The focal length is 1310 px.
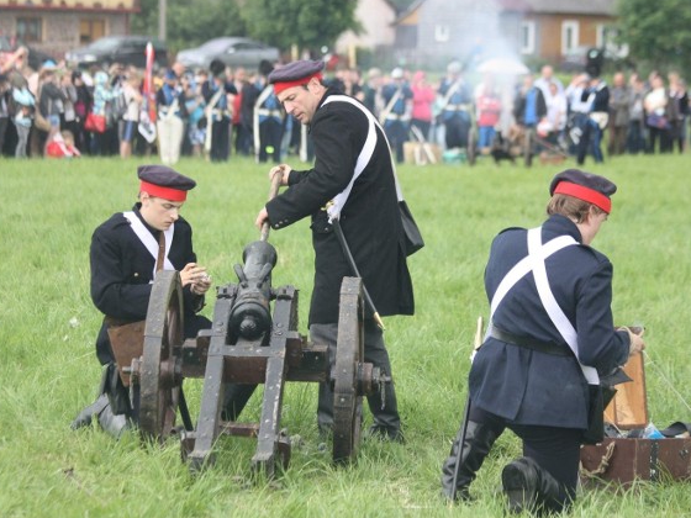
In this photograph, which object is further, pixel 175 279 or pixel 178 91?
pixel 178 91

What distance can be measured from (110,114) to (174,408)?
1868 centimetres

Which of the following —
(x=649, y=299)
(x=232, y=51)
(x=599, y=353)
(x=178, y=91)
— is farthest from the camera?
(x=232, y=51)

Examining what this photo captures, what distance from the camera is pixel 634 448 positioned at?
5972 millimetres

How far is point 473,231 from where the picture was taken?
13910 millimetres

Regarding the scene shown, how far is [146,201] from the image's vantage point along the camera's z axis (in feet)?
21.2

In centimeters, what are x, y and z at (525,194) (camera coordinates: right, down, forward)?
(248, -90, 1815)

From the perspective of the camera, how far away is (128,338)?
6.20 m

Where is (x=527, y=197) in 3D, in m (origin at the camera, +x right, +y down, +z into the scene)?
(2.45, -0.82, 17.65)

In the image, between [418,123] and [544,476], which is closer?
[544,476]

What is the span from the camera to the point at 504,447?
673 centimetres

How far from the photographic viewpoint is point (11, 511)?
203 inches

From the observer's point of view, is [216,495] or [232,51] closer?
[216,495]

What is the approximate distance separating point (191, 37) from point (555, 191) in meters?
61.8

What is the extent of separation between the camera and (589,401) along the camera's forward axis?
213 inches

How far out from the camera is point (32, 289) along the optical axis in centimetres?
1001

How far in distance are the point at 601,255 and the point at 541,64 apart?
66.4 metres

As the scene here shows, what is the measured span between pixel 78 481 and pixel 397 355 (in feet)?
9.93

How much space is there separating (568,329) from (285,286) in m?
1.44

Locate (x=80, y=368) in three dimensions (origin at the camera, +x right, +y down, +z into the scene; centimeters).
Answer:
(-157, 65, 780)

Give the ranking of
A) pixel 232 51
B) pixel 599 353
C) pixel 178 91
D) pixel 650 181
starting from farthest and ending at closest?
pixel 232 51 > pixel 178 91 > pixel 650 181 > pixel 599 353

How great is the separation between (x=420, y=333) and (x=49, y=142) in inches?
611

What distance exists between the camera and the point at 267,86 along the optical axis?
25767 millimetres
